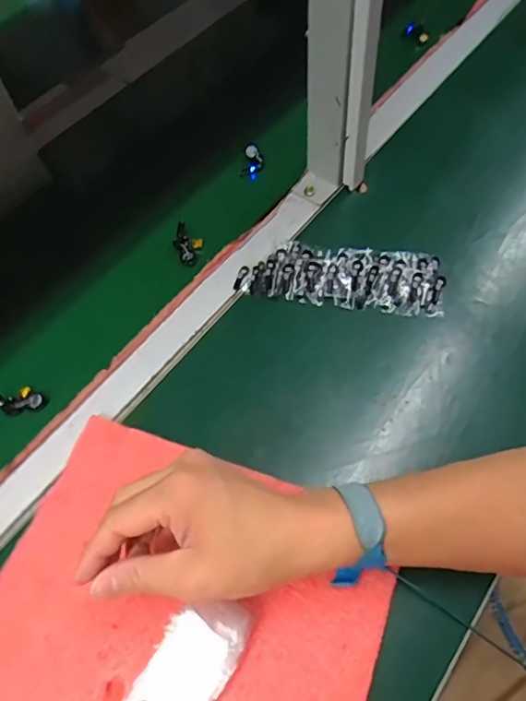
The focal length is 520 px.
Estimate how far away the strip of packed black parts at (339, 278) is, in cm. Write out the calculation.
Edges: (240, 268), (445, 288)
Actual size ≈ 19.7 cm
Apparent size = √((445 − 240)² + (288 − 268)²) = 206 px
Distance = focal length × actual size / apparent size = 520 × 19.7 / 206 = 49.7 cm
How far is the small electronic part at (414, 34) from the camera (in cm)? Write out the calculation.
Edges: (405, 28), (428, 41)
Actual size ≈ 3.8 cm
Apparent size = √((428 − 405)² + (41 − 28)²) = 26 px
Distance = focal length × actual size / apparent size = 520 × 3.8 / 26 = 76.0 cm
